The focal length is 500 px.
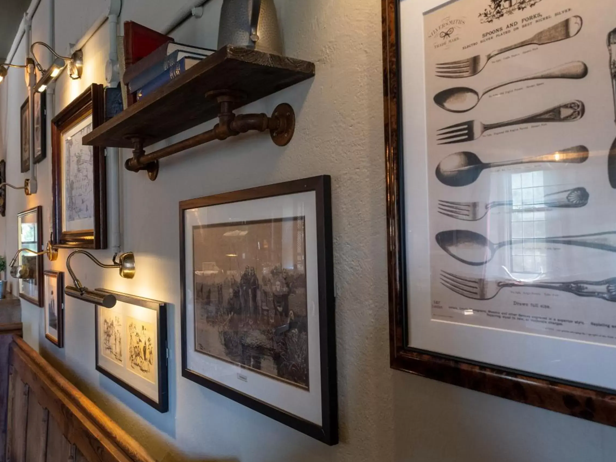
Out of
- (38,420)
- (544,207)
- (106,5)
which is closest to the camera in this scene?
(544,207)

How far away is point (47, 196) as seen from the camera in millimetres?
2585

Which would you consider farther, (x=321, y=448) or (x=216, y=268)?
(x=216, y=268)

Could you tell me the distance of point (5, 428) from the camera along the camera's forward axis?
2.81 metres

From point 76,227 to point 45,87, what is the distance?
0.82 metres

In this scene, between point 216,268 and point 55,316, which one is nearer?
point 216,268

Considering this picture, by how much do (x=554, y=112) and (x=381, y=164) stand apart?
276mm

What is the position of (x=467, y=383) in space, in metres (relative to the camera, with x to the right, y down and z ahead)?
(0.21, 0.20, 0.67)

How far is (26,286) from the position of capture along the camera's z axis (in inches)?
119

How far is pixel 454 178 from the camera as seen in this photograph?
0.69 metres

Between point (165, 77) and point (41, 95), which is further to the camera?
point (41, 95)

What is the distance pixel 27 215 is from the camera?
300cm

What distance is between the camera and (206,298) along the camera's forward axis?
1.20 meters

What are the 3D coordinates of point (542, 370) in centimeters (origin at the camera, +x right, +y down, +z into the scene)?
(27, 16, 59)

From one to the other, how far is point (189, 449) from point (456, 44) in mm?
1150

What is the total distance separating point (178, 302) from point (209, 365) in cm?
24

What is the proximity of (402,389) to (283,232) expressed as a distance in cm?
37

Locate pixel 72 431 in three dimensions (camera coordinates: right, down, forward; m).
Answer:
(-0.79, 0.67, 1.65)

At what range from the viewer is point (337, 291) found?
2.88ft

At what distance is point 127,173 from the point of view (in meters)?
1.68

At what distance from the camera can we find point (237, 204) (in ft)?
3.57

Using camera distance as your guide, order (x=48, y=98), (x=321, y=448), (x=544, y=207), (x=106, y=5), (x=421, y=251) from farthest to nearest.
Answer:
1. (x=48, y=98)
2. (x=106, y=5)
3. (x=321, y=448)
4. (x=421, y=251)
5. (x=544, y=207)

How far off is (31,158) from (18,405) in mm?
1377
